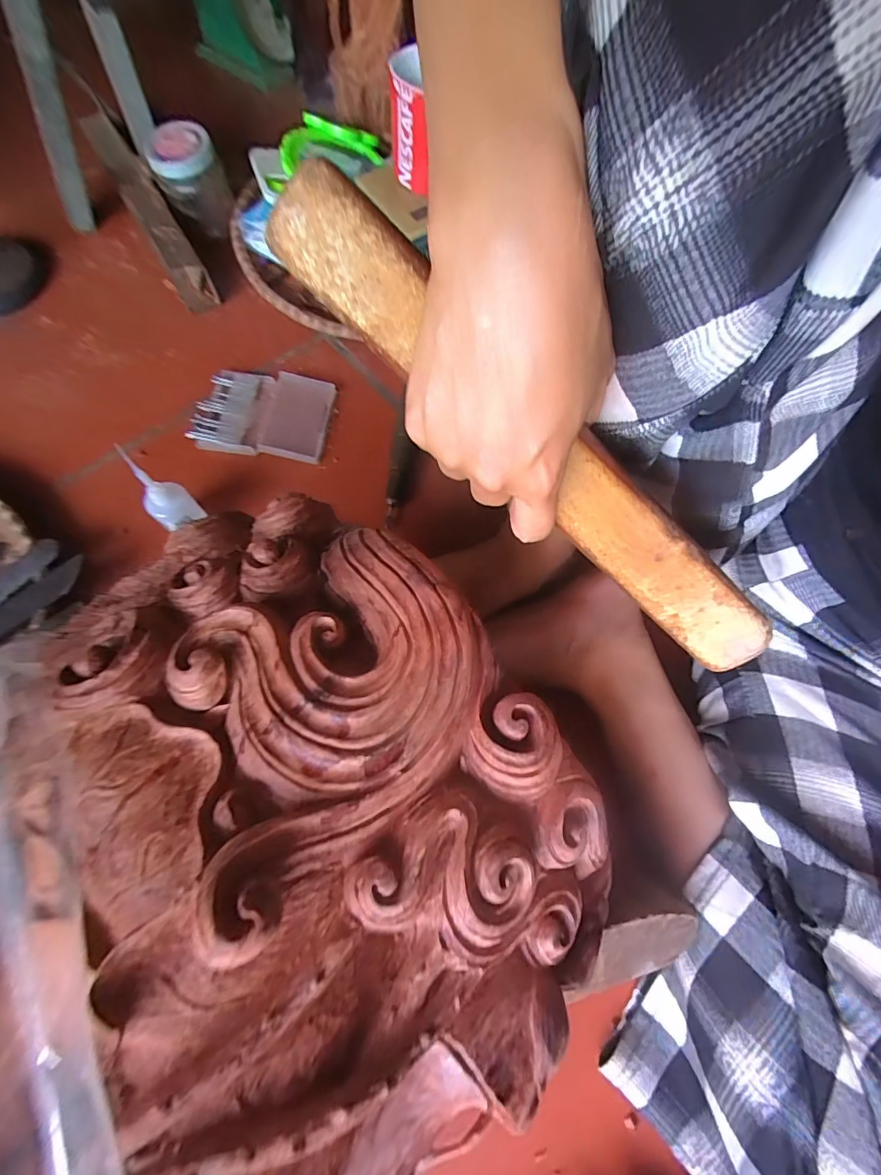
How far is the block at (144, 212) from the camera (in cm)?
58.4
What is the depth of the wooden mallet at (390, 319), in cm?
22.4
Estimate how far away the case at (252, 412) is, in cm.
51.4
